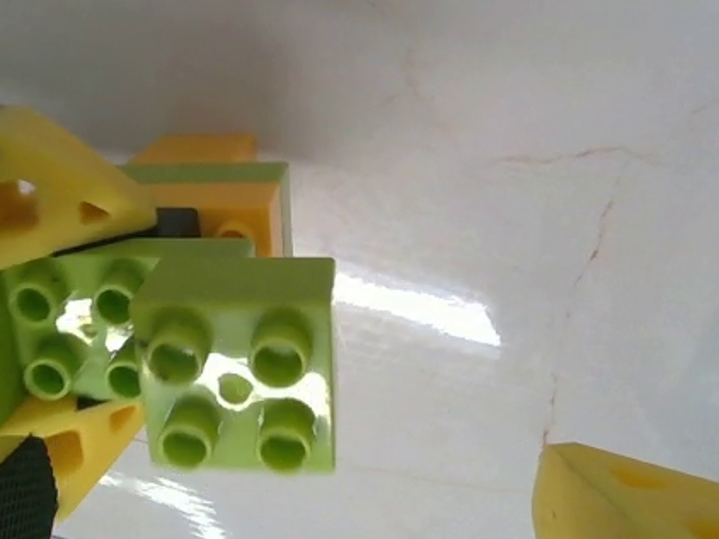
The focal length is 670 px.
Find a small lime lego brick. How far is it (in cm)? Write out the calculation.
Position in the image: (234, 333)
Edges: (232, 260), (232, 466)
Apparent size = 466 - 260 = 206 px
True size ~ 3.3 cm
Depth = focal length * true size / apparent size = 670 * 3.3 / 206 = 10.7 cm
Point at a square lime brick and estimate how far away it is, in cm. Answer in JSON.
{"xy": [67, 299], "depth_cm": 12.7}
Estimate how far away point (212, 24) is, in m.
0.209
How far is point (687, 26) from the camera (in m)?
0.189
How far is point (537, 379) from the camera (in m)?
0.237
